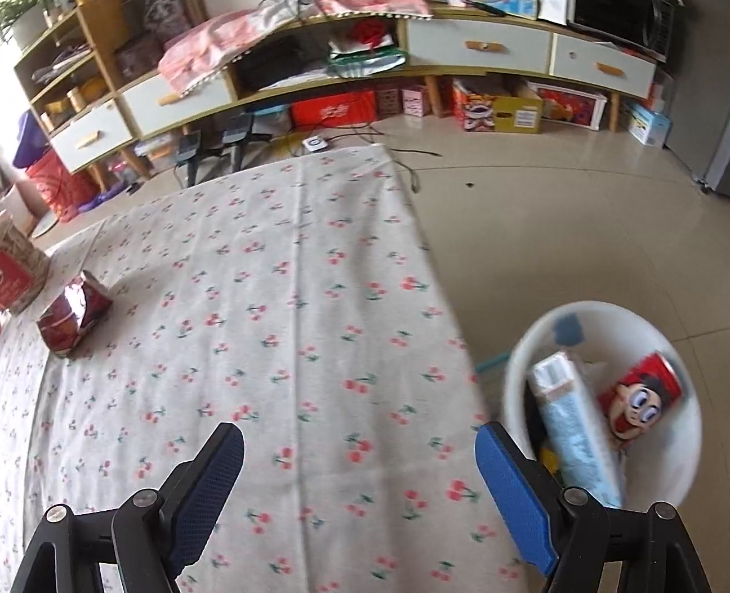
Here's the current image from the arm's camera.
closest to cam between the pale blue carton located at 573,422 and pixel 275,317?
pale blue carton located at 573,422
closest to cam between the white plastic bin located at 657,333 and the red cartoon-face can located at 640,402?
red cartoon-face can
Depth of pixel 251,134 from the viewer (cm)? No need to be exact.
98
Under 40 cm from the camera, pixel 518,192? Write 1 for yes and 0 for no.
0
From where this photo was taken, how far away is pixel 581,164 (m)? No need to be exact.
0.88
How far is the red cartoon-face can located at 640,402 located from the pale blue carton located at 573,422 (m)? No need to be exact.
0.07
